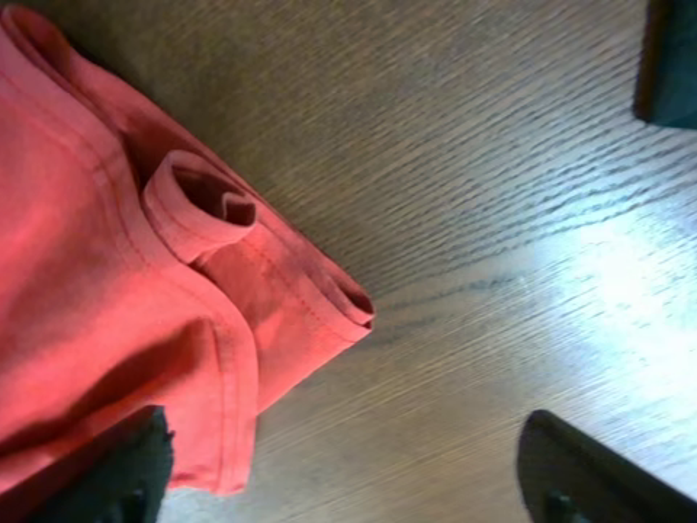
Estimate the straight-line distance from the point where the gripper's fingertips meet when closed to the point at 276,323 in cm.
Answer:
9.5

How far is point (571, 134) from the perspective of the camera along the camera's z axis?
164mm

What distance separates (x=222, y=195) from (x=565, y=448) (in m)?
0.126

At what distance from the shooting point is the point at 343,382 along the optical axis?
21.0cm

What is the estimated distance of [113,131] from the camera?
0.497 ft

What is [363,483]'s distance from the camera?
0.240 m

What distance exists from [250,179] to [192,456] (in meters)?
0.135

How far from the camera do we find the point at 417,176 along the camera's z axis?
0.169 metres

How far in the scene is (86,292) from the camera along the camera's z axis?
6.50 inches

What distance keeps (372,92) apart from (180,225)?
7.7 cm

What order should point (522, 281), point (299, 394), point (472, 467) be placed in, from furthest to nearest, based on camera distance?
point (472, 467) > point (299, 394) > point (522, 281)

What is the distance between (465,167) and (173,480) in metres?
0.196

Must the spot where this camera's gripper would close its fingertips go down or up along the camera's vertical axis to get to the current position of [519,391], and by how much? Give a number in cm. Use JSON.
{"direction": "down", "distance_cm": 2.5}

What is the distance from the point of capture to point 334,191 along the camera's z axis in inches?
6.69

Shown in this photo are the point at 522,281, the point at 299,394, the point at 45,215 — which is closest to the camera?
the point at 45,215

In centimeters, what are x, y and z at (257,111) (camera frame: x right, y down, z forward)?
(-3.0, -5.0, 15.6)

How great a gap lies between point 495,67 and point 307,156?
6.9cm

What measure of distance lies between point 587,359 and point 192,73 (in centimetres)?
19.7

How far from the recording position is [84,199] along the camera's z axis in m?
0.159

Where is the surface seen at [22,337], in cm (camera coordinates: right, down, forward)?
(-12.2, 2.8, 17.3)

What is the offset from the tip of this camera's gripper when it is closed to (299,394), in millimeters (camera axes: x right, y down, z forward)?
(-21, 25, 117)

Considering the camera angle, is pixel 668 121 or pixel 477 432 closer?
pixel 668 121

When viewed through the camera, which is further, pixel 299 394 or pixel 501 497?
pixel 501 497

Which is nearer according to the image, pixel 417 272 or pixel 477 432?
pixel 417 272

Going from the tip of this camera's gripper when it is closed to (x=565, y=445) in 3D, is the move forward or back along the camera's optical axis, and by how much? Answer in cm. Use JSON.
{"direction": "back", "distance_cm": 1.8}

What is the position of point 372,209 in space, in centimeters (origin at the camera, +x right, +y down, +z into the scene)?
(0.9, -1.9, 17.4)

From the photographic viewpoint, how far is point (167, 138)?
156mm
